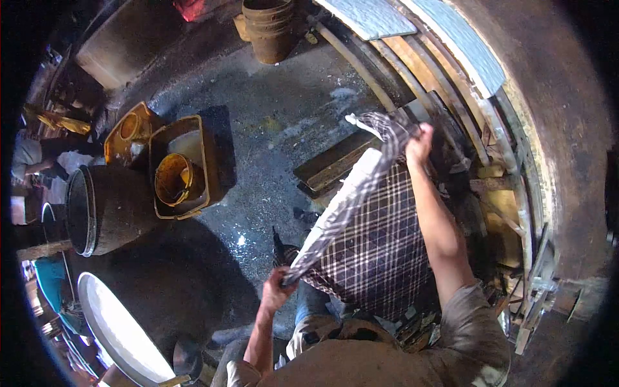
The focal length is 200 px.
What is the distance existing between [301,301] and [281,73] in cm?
144.1

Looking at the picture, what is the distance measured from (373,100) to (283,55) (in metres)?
0.779

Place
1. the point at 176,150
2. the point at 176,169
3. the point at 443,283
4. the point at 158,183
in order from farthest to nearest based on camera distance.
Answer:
the point at 176,150 > the point at 176,169 > the point at 158,183 > the point at 443,283

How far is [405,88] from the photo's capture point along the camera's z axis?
1345 mm

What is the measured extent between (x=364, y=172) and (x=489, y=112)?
2.055ft

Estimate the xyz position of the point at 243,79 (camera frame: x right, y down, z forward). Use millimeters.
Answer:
(-532, -849, 1211)

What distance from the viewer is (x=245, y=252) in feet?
3.998

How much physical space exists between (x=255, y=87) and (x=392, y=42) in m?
1.118

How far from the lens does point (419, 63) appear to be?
1.043 m

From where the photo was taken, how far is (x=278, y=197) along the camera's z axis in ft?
4.102

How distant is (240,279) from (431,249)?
121.7cm

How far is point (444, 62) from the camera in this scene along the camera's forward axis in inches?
36.74

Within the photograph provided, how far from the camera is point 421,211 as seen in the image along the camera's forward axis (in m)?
0.403

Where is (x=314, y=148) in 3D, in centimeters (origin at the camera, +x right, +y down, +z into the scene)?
(-1.1, -30.6, 128.0)

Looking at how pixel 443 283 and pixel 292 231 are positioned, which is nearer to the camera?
pixel 443 283

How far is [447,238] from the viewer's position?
0.315 meters

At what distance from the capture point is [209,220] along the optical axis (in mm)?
1188

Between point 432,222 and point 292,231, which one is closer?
point 432,222

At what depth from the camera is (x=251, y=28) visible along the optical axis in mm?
847

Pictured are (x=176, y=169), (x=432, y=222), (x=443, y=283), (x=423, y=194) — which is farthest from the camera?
(x=176, y=169)

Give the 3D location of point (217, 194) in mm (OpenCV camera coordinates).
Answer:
(-655, -10, 1209)

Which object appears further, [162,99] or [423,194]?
[162,99]

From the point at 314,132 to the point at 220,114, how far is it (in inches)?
26.41
